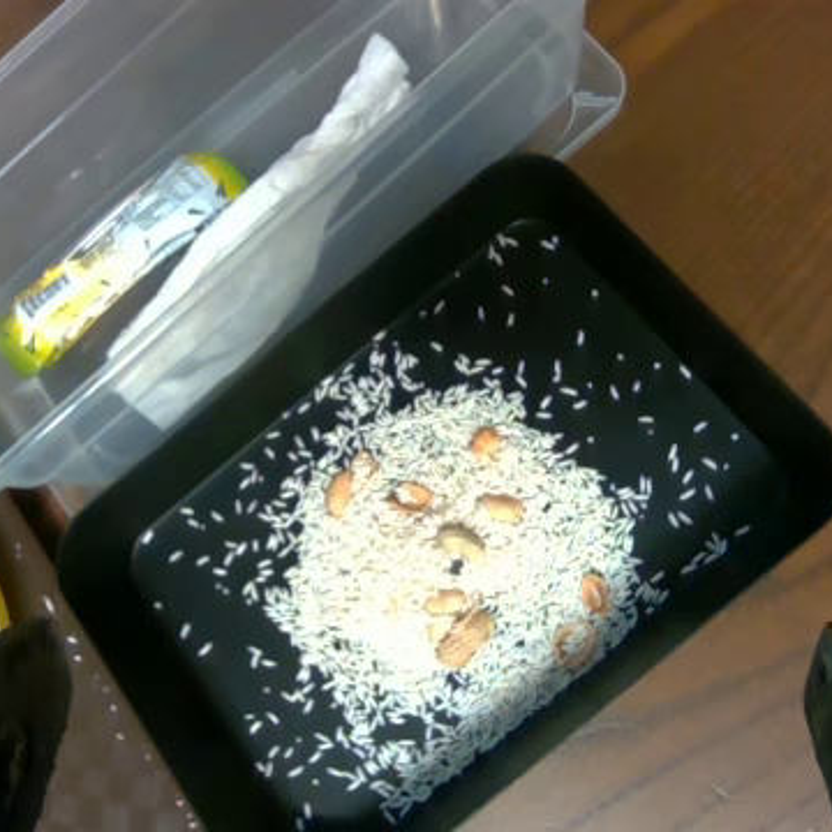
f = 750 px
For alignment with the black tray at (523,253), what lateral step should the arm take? Right 0.041 m.
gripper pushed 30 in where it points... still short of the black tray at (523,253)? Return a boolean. False
